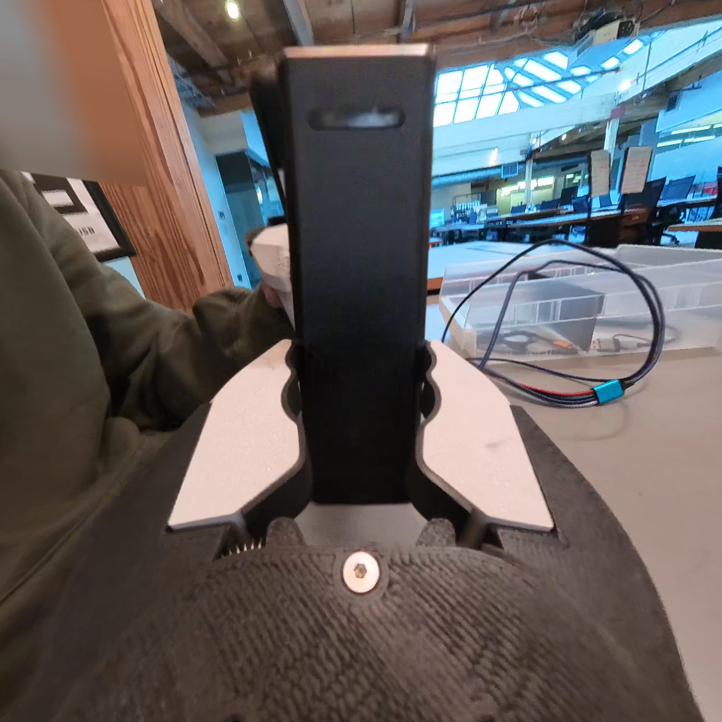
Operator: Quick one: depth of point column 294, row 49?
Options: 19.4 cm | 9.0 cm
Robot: 9.0 cm
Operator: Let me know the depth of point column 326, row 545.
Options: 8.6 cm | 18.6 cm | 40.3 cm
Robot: 18.6 cm
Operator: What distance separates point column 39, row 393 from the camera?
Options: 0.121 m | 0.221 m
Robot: 0.221 m
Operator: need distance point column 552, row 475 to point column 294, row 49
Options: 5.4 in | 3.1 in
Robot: 5.4 in
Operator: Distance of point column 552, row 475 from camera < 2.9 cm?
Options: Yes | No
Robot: No
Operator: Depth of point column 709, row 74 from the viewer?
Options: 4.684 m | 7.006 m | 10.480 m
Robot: 4.684 m
